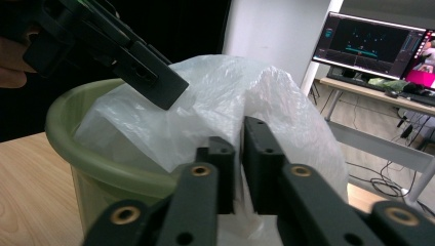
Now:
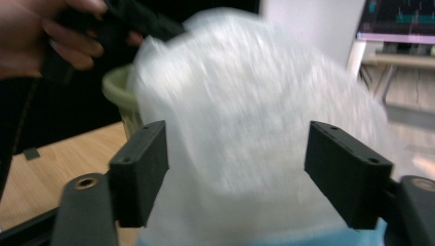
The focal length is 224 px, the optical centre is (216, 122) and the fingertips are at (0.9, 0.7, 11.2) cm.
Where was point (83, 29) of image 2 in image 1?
[20, 32]
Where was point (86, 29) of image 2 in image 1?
[25, 33]
